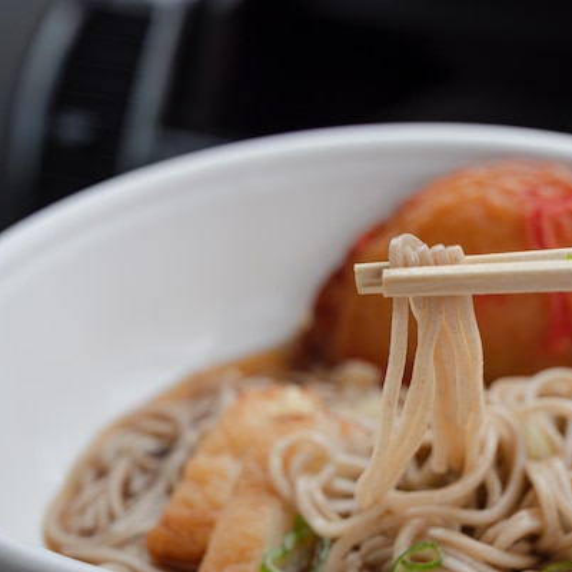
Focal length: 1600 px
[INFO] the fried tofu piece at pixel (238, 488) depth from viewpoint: 272 millimetres
